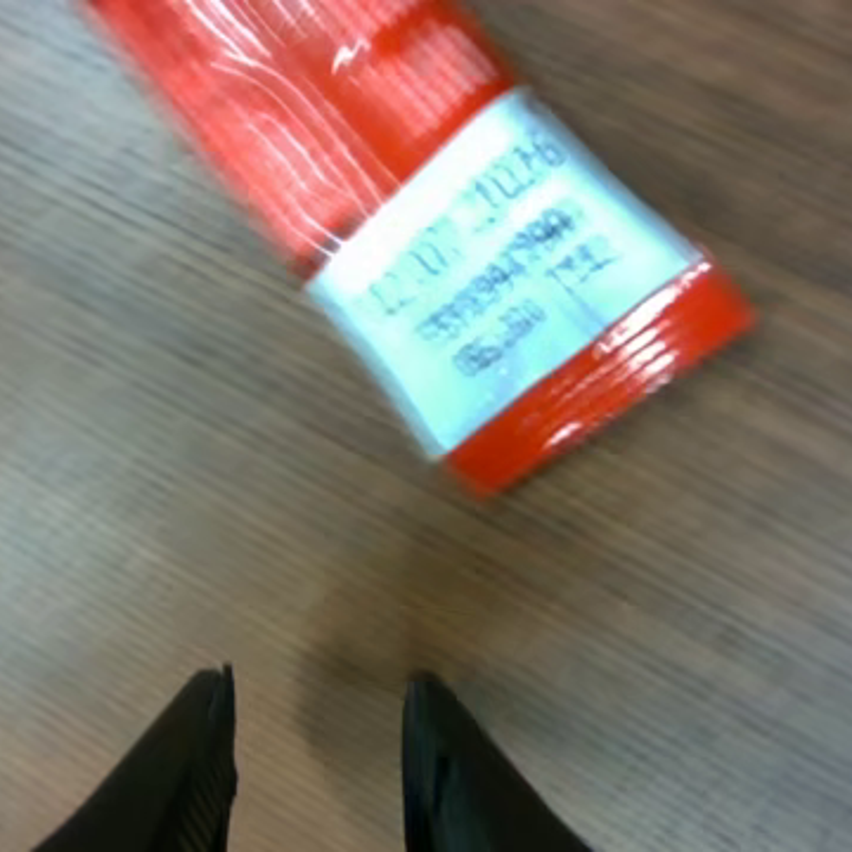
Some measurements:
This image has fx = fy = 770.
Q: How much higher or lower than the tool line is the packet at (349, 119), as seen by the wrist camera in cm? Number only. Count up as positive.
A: 6.7
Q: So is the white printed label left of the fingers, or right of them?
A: right
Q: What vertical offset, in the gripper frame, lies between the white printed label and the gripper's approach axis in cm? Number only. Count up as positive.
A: 5.1
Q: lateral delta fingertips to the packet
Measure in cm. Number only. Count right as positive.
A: 0.3
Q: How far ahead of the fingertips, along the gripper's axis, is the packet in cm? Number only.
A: 1.5
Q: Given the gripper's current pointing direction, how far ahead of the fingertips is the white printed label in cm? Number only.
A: 0.6
